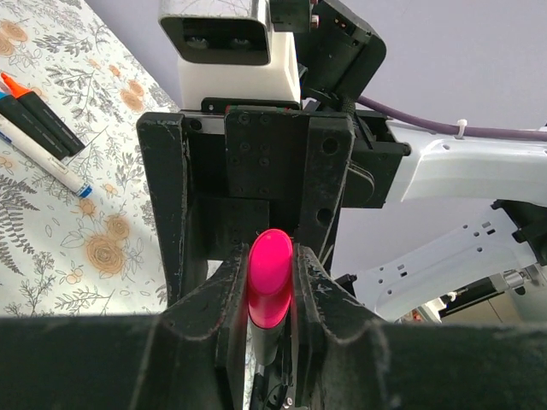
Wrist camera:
[request] Range to point (211, 342)?
(A) 4.7 cm
(B) 6.9 cm
[reply] B
[request] In terms of depth, which comes first from the camera: point (138, 215) or point (76, 248)?
(A) point (76, 248)
(B) point (138, 215)
[reply] A
[request] Please give distance of point (138, 215) from point (160, 71).
(A) 33.9 cm
(B) 18.9 cm
[reply] A
[request] what is distance of point (199, 267) to the camera
(A) 2.0 cm
(B) 19.6 cm
(C) 9.2 cm
(D) 4.3 cm
[reply] B
[request] Please compute the straight-line distance between point (211, 342) and point (76, 248).
(A) 16.2 cm
(B) 33.0 cm
(C) 67.4 cm
[reply] B
